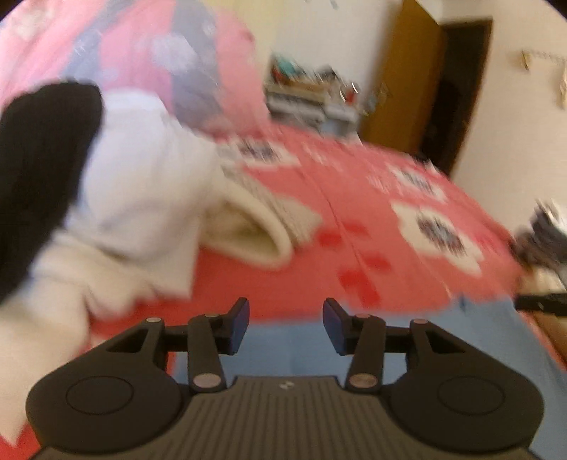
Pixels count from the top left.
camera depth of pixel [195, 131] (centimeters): 63.0
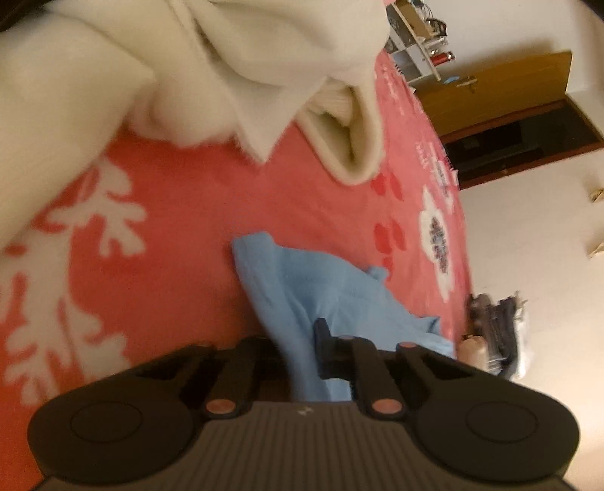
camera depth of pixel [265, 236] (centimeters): 14.2
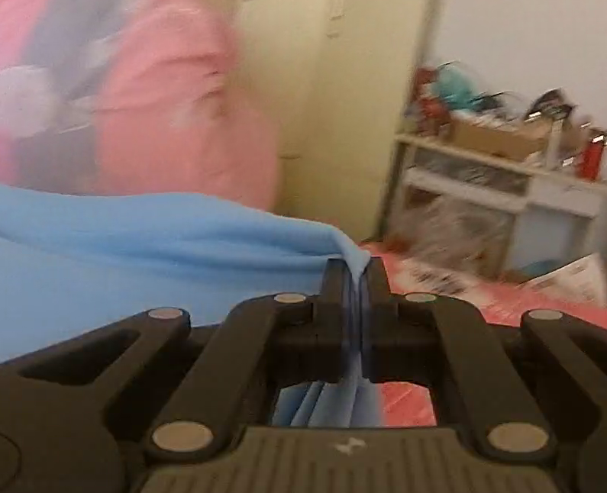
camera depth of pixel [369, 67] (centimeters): 197.1
